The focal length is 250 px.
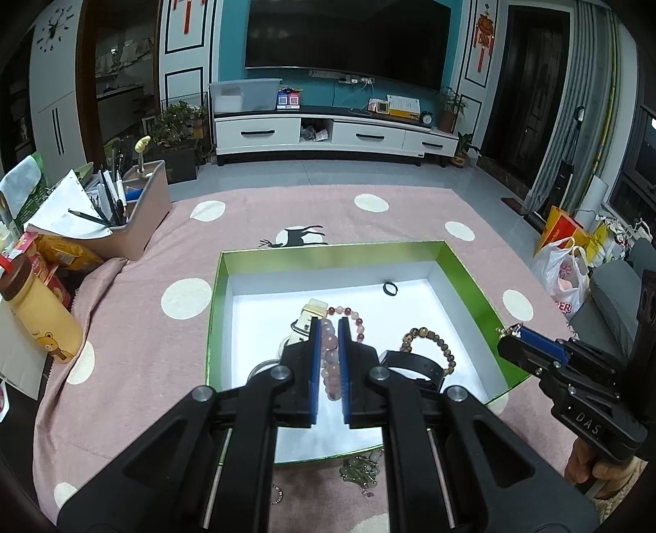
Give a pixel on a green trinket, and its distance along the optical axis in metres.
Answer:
(361,471), 0.157 metres

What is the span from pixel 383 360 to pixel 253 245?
256mm

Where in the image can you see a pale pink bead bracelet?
(330,365)

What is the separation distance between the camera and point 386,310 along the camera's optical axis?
30.5cm

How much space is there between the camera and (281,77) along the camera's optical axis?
154.9 centimetres

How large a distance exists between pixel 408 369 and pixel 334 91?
83.01 inches

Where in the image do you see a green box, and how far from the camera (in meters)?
(463,270), 0.269 meters

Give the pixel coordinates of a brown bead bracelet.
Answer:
(430, 342)

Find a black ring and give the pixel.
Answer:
(390,288)

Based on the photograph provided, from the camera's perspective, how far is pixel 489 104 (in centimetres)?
192.8

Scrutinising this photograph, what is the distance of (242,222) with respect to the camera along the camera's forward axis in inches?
16.31

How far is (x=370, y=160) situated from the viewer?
1.94m

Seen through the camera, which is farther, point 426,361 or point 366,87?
point 366,87

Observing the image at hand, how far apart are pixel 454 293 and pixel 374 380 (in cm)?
26.0

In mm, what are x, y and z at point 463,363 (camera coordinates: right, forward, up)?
(160, 250, -123)

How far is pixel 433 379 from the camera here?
18.8 centimetres

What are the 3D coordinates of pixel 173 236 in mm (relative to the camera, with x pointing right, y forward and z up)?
(-262, 370, 40)

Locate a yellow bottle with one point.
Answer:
(40,324)

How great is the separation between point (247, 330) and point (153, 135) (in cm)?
186.6

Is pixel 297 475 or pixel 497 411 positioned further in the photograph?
pixel 497 411

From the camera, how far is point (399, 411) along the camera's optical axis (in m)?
0.06

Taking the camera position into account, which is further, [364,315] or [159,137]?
[159,137]

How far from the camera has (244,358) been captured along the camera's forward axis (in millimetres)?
237
